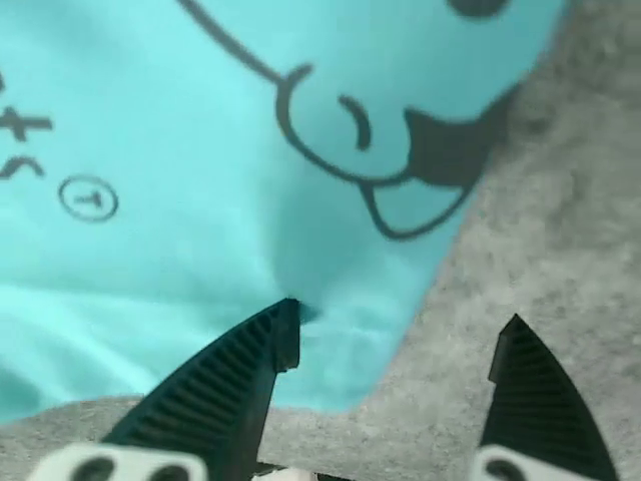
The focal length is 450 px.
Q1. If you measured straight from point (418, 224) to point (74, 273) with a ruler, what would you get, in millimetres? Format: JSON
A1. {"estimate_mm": 106}

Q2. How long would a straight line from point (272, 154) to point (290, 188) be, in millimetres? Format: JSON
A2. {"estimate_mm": 11}

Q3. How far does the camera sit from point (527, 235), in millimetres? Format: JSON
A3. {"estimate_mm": 129}

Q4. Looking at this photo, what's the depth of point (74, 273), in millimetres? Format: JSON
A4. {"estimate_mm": 143}

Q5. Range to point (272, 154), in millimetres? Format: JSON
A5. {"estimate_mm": 110}

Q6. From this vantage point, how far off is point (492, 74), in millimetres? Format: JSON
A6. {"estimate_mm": 95}

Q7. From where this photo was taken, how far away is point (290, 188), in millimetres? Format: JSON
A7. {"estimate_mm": 117}

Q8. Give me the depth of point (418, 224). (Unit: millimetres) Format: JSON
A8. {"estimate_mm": 125}

